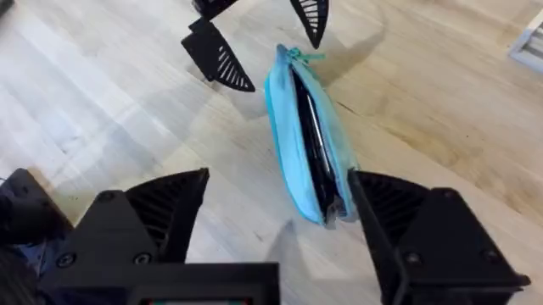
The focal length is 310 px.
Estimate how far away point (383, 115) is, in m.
0.42
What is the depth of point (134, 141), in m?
0.48
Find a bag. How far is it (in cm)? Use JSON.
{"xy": [316, 153], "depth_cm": 34.3}
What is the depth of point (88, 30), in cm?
58.6
